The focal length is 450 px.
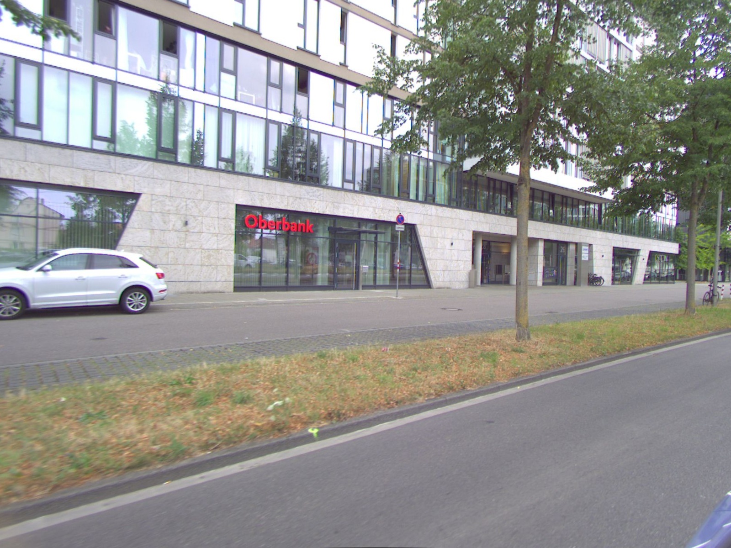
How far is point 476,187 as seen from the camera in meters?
28.1

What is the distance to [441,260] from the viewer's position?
2600cm

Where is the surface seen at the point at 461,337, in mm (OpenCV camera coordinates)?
(1845, 1181, 8701)

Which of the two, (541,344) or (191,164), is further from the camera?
(191,164)

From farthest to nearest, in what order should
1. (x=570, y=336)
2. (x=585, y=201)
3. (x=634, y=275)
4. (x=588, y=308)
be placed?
(x=634, y=275), (x=585, y=201), (x=588, y=308), (x=570, y=336)

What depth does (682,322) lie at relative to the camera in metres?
11.8

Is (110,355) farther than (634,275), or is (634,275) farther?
(634,275)

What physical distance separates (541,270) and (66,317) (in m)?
29.9

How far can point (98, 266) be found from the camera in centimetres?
1281

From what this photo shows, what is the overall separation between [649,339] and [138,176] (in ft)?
53.2

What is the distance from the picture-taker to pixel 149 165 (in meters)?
16.5

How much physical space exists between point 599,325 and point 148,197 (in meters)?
15.1

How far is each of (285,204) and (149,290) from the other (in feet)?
27.8

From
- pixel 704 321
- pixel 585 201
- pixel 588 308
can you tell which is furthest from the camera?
pixel 585 201

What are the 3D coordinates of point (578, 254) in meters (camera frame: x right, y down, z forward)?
(17.48, -1.59, 36.70)

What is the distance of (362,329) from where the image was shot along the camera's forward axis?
407 inches

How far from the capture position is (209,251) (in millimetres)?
17912

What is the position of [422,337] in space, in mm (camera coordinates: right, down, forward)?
(1093, 1176, 8684)

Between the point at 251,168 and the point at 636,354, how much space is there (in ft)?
52.1

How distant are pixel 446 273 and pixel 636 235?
26980mm

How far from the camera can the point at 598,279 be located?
120 feet

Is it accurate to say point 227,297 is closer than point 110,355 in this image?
No

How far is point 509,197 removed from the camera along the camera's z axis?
3541 cm
